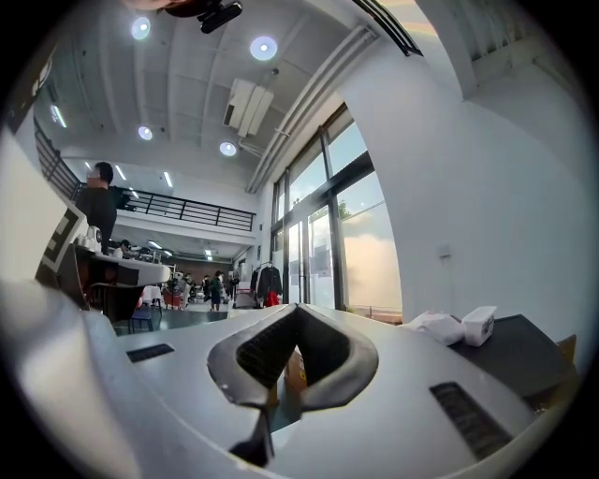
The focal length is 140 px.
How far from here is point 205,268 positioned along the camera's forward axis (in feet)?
19.205

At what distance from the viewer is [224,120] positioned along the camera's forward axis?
8.779 ft

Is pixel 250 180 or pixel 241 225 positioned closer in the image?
pixel 241 225

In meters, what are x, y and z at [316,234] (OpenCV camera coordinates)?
(0.316, -0.011, 2.507)

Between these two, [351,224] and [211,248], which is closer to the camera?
[351,224]

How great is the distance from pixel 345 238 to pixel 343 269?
454 millimetres

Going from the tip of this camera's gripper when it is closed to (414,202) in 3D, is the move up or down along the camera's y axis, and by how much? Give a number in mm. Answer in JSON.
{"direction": "up", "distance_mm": 318}

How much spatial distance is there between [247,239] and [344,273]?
3874 mm

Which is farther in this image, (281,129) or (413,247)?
(281,129)

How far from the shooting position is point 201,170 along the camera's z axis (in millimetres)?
4518

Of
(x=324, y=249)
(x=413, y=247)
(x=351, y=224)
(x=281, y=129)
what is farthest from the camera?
(x=281, y=129)

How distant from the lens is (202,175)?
4546 mm

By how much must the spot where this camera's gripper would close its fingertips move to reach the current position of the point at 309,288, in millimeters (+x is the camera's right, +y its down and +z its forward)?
(188, 901, 2307)

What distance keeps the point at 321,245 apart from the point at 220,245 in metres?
4.664

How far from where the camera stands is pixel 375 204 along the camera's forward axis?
5.354 feet

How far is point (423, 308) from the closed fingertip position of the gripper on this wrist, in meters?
1.231

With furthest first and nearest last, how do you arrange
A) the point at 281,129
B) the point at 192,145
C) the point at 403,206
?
the point at 192,145
the point at 281,129
the point at 403,206

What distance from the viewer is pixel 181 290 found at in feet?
14.028

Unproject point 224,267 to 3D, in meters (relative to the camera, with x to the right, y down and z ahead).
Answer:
(-3.503, 1.506, 6.087)

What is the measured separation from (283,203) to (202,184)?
3.335 meters

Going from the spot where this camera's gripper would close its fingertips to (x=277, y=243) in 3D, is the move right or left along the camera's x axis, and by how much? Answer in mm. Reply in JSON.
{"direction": "left", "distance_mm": 607}

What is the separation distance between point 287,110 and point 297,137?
1.163 metres

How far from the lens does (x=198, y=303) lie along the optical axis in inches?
183.13

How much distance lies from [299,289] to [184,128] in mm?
6326

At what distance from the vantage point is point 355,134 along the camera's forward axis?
2057 mm

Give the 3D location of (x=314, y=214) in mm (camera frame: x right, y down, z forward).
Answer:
(285, -389, 2678)

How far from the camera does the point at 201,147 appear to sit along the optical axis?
424.4 cm
